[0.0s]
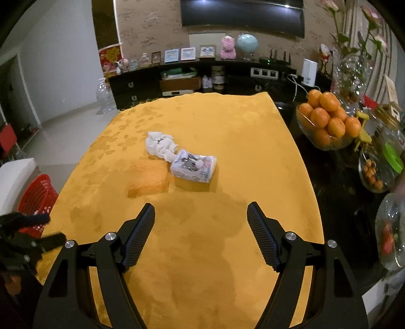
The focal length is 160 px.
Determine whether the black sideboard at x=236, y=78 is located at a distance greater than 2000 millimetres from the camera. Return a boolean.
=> False
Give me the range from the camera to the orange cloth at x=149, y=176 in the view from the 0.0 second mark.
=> Roughly 264 millimetres.
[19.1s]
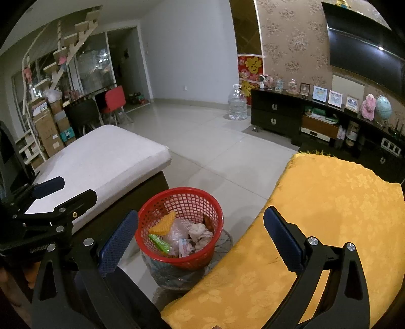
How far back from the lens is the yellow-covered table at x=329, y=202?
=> Roughly 305 millimetres.
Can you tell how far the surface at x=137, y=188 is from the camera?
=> Roughly 571 millimetres.
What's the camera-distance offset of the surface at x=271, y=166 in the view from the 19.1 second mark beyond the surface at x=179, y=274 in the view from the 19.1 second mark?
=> Roughly 675 millimetres.
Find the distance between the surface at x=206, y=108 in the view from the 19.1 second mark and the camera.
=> Roughly 2335 millimetres.
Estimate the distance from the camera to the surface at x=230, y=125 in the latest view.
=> Roughly 1700 millimetres.
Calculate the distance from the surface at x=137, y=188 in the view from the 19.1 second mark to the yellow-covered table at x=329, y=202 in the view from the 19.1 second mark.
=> Roughly 650 millimetres.
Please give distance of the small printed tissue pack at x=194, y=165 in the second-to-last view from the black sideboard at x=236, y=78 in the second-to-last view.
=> Roughly 1118 millimetres.
